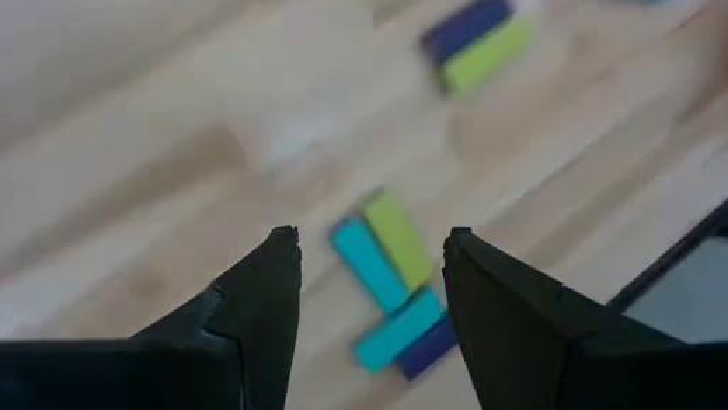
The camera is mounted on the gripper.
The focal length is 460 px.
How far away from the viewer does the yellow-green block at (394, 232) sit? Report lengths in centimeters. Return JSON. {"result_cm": 33.3}
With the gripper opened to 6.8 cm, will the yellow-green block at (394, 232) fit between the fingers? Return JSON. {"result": true}
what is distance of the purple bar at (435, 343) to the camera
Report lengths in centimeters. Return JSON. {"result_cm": 35.2}
